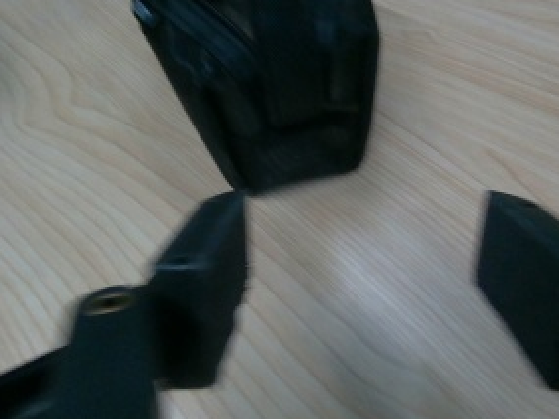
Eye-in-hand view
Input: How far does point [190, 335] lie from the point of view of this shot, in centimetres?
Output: 7.4 cm
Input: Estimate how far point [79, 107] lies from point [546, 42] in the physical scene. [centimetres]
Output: 25.4 cm
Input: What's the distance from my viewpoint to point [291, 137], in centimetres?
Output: 16.2 cm
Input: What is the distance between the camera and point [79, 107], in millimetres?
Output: 241 mm
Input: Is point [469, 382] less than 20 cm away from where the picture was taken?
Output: Yes
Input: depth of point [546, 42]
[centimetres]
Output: 21.6 cm
